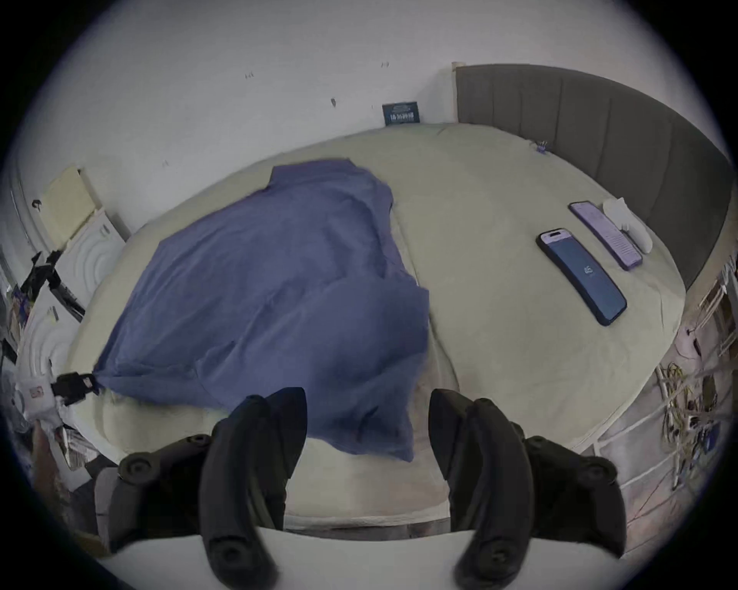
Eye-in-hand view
Operator: Could you tell me how far apart the surface at (305, 484) and the surface at (441, 168) really are, in centimeters?
Robot: 52.8cm
Operator: The surface at (298, 480) is how far from the camera, in centimeters?
Robot: 12.7cm
Operator: Give the depth of the surface at (432, 265) relative to the camera. [centimeters]
Robot: 23.3cm
Operator: From where this photo was taken, how far away is the surface at (246, 326), in centimeters?
Robot: 23.9cm
